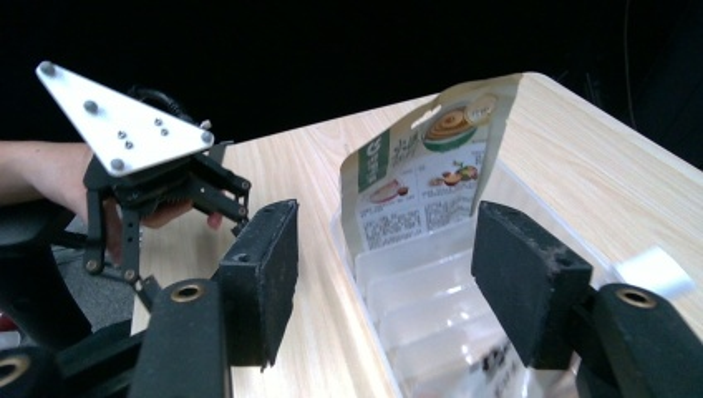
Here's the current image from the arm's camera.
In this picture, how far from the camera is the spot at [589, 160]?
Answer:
0.426 m
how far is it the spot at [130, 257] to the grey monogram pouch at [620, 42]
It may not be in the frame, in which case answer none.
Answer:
none
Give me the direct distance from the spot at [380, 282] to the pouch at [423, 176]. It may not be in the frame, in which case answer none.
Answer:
0.098 m
